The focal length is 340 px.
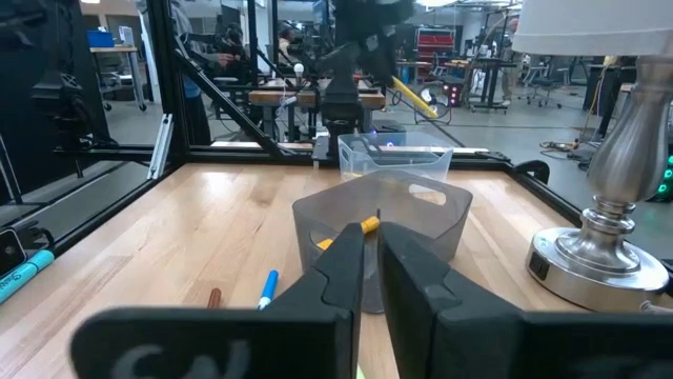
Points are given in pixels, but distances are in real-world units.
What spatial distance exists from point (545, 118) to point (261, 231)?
4.755m

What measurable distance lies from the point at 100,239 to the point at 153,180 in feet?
0.685

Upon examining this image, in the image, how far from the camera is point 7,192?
179.6cm

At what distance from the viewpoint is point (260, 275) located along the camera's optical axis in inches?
15.33

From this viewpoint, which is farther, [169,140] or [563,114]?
[563,114]

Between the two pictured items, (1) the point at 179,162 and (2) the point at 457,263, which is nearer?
(2) the point at 457,263

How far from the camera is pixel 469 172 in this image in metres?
0.756

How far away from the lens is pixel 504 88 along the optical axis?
4.371 metres

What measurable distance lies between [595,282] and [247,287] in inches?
14.23

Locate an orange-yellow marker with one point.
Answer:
[370, 224]

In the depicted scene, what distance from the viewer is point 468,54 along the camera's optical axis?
13.770ft

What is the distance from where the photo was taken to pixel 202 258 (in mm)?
418

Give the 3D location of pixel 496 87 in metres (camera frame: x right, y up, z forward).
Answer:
(2.118, 1.339, 4.435)

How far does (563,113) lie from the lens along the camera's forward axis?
4427 millimetres

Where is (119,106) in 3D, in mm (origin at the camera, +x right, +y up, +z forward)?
(-2370, 905, 3673)

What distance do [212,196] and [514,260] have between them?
18.88 inches

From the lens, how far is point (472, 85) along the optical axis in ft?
14.107

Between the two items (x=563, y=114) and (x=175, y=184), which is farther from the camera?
(x=563, y=114)
